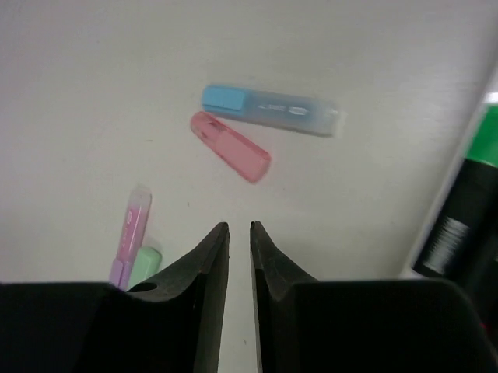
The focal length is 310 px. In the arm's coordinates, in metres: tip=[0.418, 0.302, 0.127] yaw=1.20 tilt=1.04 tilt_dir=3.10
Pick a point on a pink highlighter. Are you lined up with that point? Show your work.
Pink highlighter: at (237, 151)
Where the gripper would land if lowered vertically: (306, 222)
Offset right in the image ≈ -0.050 m
Offset up in the image ≈ 0.057 m
Image right, in the arm's axes = (cos(yaw), sin(yaw)) = (cos(1.20), sin(1.20)) = (0.362, 0.932)
Image up, in the arm's axes = (-sin(yaw), cos(yaw)) = (-0.932, 0.362)
Move = offset right × image right + offset up × image up = -0.050 × (0.362, 0.932) + 0.057 × (-0.932, 0.362) = (-0.071, -0.026) m
New position = tip + move = (0.418, 0.302) + (-0.071, -0.026) = (0.347, 0.276) m
Distance to move = √((-0.071)² + (-0.026)²) = 0.076 m
Lined up (within 0.02 m)? 0.076 ≥ 0.02, so no
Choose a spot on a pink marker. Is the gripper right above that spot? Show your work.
Pink marker: at (141, 198)
Where the gripper would land if lowered vertically: (306, 222)
Offset right in the image ≈ -0.171 m
Offset up in the image ≈ 0.024 m
Image right, in the arm's axes = (cos(yaw), sin(yaw)) = (cos(1.20), sin(1.20)) = (0.362, 0.932)
Image up, in the arm's axes = (-sin(yaw), cos(yaw)) = (-0.932, 0.362)
Move = offset right × image right + offset up × image up = -0.171 × (0.362, 0.932) + 0.024 × (-0.932, 0.362) = (-0.084, -0.151) m
New position = tip + move = (0.418, 0.302) + (-0.084, -0.151) = (0.334, 0.151) m
Distance to move = √((-0.084)² + (-0.151)²) = 0.173 m
Lined up (within 0.02 m)? 0.173 ≥ 0.02, so no
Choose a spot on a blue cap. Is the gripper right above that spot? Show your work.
Blue cap: at (220, 99)
Where the gripper would land if lowered vertically: (306, 222)
Offset right in the image ≈ -0.062 m
Offset up in the image ≈ 0.101 m
Image right, in the arm's axes = (cos(yaw), sin(yaw)) = (cos(1.20), sin(1.20)) = (0.362, 0.932)
Image up, in the arm's axes = (-sin(yaw), cos(yaw)) = (-0.932, 0.362)
Move = offset right × image right + offset up × image up = -0.062 × (0.362, 0.932) + 0.101 × (-0.932, 0.362) = (-0.117, -0.021) m
New position = tip + move = (0.418, 0.302) + (-0.117, -0.021) = (0.301, 0.281) m
Distance to move = √((-0.117)² + (-0.021)²) = 0.119 m
Lined up (within 0.02 m)? 0.119 ≥ 0.02, so no
